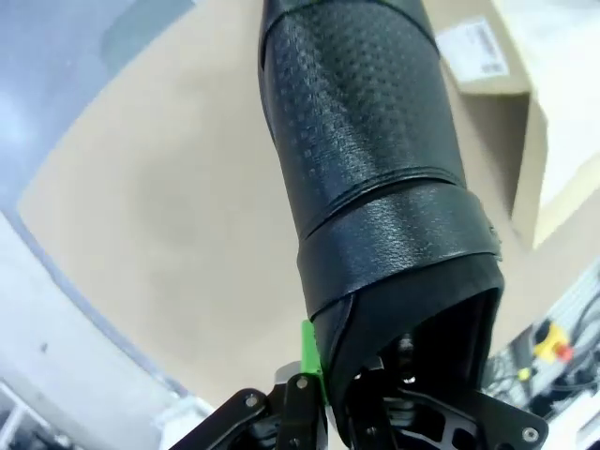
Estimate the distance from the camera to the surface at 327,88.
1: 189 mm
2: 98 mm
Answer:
2
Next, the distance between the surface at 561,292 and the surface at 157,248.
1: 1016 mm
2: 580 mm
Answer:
2
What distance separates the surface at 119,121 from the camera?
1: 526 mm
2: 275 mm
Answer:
2
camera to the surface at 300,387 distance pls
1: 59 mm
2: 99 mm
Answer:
2
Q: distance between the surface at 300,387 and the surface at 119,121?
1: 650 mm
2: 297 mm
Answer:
2
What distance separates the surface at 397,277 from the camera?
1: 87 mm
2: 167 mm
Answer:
1
